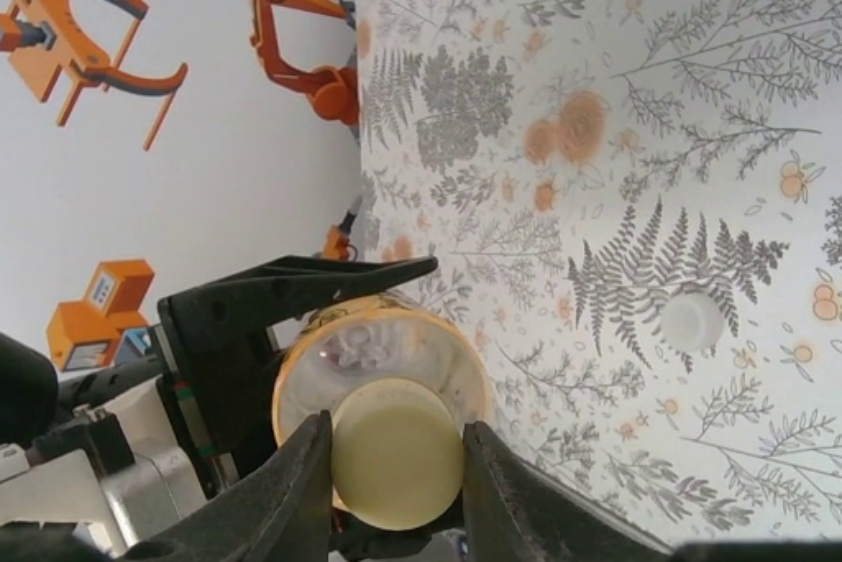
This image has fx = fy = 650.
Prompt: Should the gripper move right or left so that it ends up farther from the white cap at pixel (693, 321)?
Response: left

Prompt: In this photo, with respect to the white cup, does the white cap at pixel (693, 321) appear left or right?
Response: right

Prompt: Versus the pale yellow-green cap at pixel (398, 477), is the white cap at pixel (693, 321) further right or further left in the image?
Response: right

